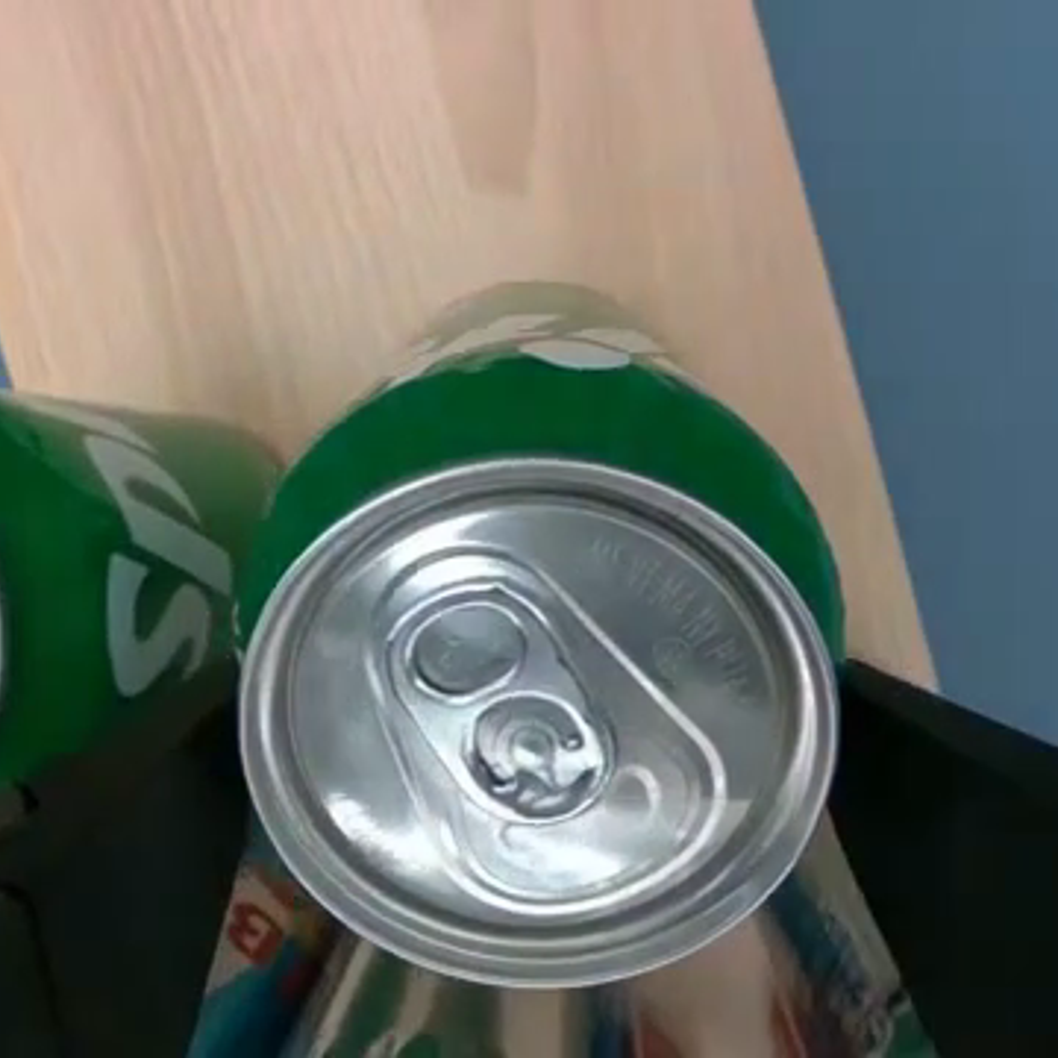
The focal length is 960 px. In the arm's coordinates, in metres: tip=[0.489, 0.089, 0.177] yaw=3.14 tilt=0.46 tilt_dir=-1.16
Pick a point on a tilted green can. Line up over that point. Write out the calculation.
Tilted green can: at (527, 706)
Where the gripper would land: (537, 704)
Error right in the picture ≈ 0.001 m
Error up in the picture ≈ 0.001 m
Picture right, in the arm's axes = (cos(yaw), sin(yaw)) = (cos(3.14), sin(3.14)) = (-1.000, 0.002)
Picture up, in the arm's axes = (-sin(yaw), cos(yaw)) = (-0.002, -1.000)
Move = error right · picture right + error up · picture up = 0.001 · (-1.000, 0.002) + 0.001 · (-0.002, -1.000) = (-0.001, -0.001) m
New position = tip + move = (0.489, 0.089) + (-0.001, -0.001) = (0.488, 0.088) m
Distance to move = √((-0.001)² + (-0.001)²) = 0.001 m
Lined up before moving (within 0.02 m)? 0.001 < 0.02, so yes
